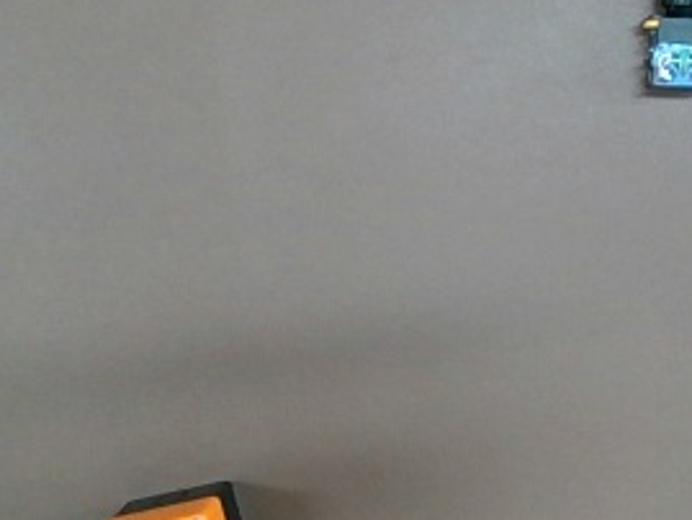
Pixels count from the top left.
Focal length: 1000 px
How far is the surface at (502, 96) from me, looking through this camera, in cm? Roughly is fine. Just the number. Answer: 59
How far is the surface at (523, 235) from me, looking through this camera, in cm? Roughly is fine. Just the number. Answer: 60
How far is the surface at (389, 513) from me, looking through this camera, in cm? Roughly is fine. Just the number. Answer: 63
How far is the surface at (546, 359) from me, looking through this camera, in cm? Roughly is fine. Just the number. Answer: 61
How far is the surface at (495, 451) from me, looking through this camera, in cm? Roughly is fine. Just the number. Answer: 62
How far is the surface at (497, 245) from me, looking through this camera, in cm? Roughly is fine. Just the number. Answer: 60
